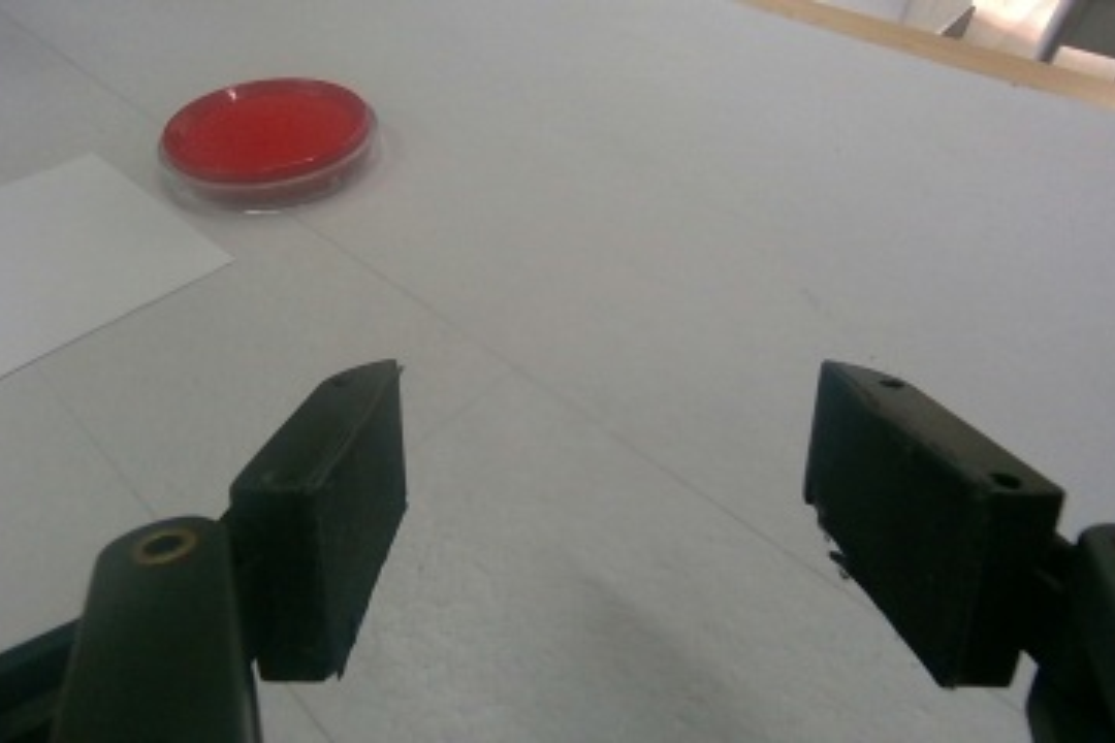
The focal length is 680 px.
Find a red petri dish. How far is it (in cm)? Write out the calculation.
Pixel: (267, 143)
Endpoints: (162, 142), (370, 142)
Size in pixels = 370 - 162 = 208 px
Real size ≈ 7.5 cm
Depth = focal length × real size / size in pixels = 680 × 7.5 / 208 = 24.5 cm
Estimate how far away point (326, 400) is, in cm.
8.5
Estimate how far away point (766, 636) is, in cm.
14.0
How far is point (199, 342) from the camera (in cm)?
19.6
